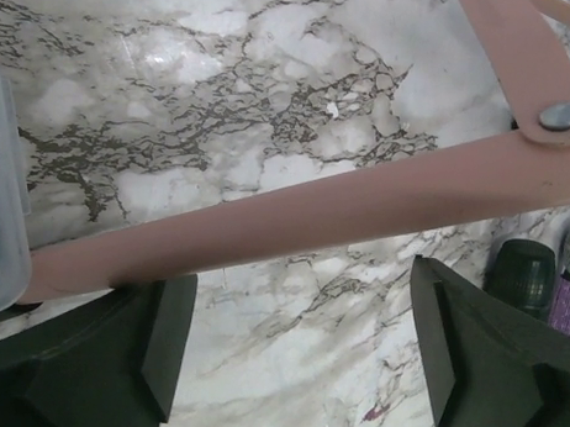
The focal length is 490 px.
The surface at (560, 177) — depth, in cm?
About 6.8 centimeters.

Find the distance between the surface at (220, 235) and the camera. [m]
I'd estimate 0.097 meters.

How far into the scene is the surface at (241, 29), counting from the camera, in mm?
The camera is 179 millimeters from the surface at (241, 29).

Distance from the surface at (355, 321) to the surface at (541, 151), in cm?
It comes to 21.1 centimeters.

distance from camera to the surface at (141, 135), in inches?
Close to 6.6 inches.

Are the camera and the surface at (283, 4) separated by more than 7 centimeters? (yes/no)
yes

